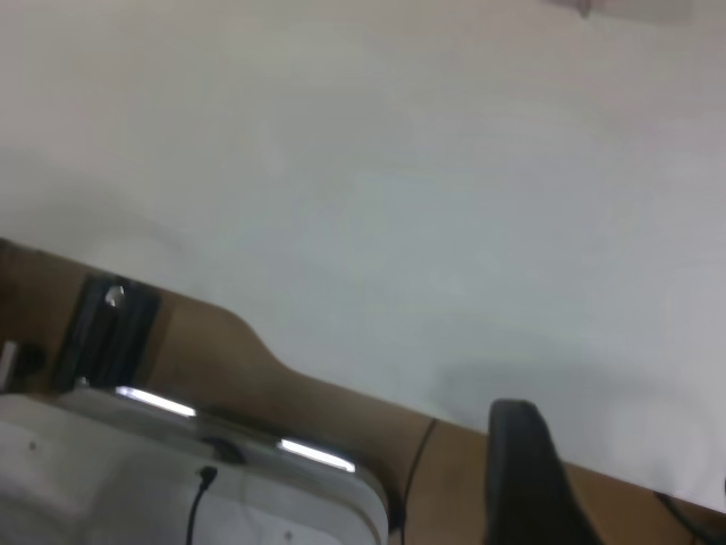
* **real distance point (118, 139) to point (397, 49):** 7.7 in
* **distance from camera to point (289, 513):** 18.0 in
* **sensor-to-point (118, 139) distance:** 18.4 in
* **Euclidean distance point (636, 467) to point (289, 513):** 8.7 in
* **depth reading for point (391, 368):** 17.2 in
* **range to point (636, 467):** 16.4 in
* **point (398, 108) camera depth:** 17.9 in
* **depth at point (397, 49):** 18.0 in
